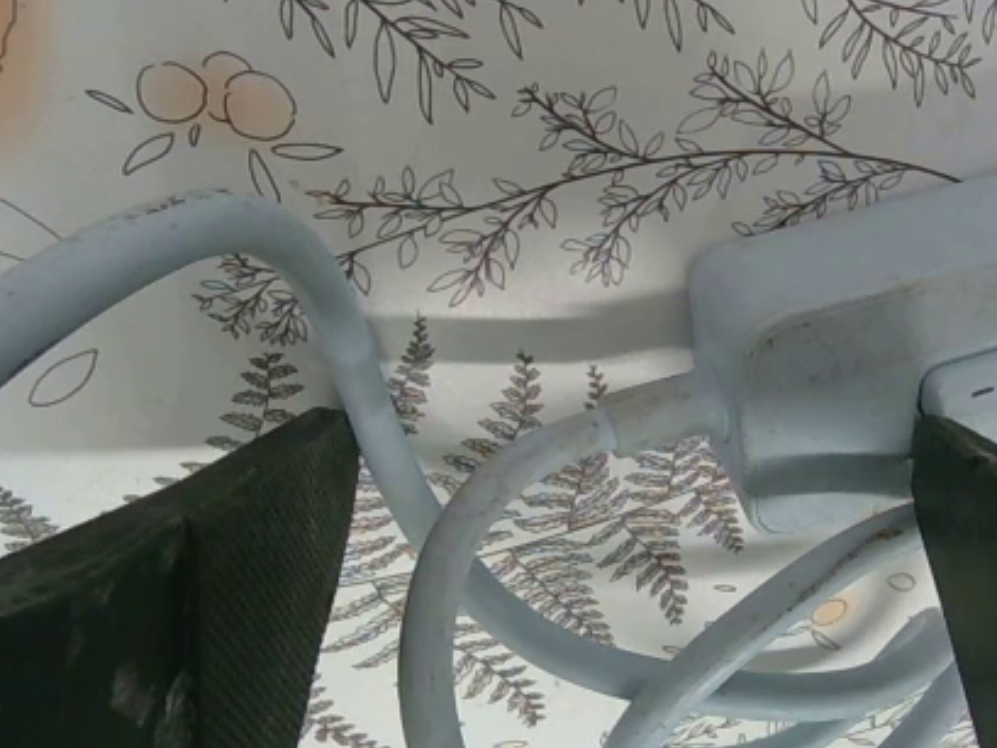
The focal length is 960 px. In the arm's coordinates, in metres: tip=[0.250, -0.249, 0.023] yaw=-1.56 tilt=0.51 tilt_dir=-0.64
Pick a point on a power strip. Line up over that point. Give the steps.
Power strip: at (976, 296)
Where the gripper would land: (630, 431)
Gap right in the image ~ 0.048 m
Gap up in the image ~ 0.023 m
Image right, in the arm's axes = (cos(yaw), sin(yaw)) = (cos(-1.56), sin(-1.56)) = (0.011, -1.000)
Image up, in the arm's axes = (-sin(yaw), cos(yaw)) = (1.000, 0.011)
Move = gap right * image right + gap up * image up = 0.048 * (0.011, -1.000) + 0.023 * (1.000, 0.011) = (0.024, -0.048) m
Goal = tip + move = (0.250, -0.249) + (0.024, -0.048) = (0.274, -0.297) m
Distance to move = sqrt(0.024**2 + (-0.048)**2) = 0.054 m
Lined up to begin with (within 0.02 m)? 0.054 >= 0.02, so no
